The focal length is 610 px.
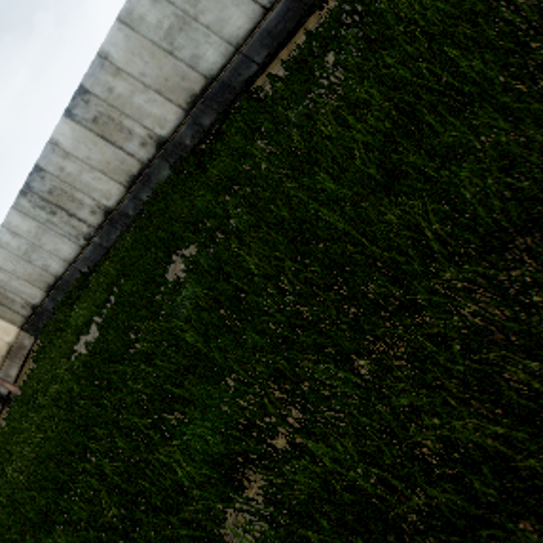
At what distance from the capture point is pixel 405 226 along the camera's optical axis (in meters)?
5.67

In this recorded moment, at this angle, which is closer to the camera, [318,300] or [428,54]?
[318,300]

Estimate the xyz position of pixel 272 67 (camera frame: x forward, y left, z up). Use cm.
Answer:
(1468, 4, 498)

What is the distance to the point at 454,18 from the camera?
689 cm

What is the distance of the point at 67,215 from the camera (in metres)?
19.9

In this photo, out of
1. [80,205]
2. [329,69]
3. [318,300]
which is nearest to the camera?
[318,300]

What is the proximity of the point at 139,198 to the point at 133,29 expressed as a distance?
5.73 m

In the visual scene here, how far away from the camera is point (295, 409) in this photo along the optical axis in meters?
5.72

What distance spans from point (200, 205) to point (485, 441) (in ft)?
29.5

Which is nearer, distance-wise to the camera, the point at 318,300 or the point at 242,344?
the point at 318,300

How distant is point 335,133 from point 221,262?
8.59ft

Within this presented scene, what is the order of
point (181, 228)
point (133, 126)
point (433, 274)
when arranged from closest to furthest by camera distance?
1. point (433, 274)
2. point (181, 228)
3. point (133, 126)

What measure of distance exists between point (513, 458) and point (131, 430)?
265 inches

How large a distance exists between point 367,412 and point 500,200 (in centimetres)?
183

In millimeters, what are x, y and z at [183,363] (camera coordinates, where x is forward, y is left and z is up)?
(8430, 1264, -1265)

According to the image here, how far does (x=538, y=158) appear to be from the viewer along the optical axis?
492 cm

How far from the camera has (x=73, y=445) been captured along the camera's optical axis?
39.2 feet

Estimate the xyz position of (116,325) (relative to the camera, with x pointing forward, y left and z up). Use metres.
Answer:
(13.44, 3.54, -1.22)

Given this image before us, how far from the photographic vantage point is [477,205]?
4.80 m

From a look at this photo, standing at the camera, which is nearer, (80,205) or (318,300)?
(318,300)

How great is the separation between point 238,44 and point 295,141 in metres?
6.80

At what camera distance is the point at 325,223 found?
748 centimetres

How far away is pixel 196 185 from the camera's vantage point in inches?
526
